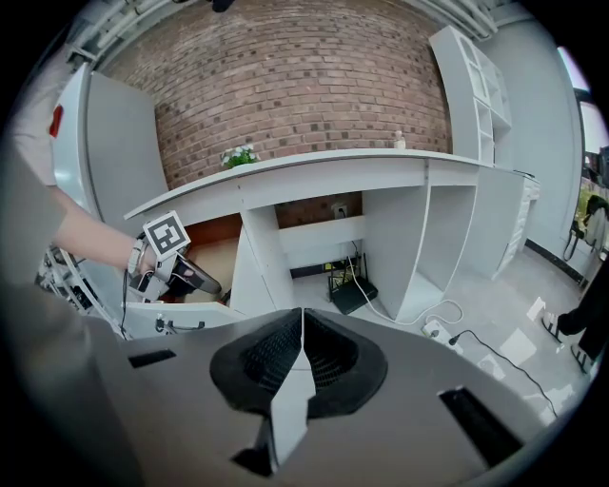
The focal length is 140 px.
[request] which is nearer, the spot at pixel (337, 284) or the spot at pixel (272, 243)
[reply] the spot at pixel (272, 243)
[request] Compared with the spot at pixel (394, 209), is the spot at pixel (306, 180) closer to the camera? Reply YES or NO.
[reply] YES
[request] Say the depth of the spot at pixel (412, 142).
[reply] approximately 76.6 cm
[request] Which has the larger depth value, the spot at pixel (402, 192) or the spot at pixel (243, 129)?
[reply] the spot at pixel (243, 129)
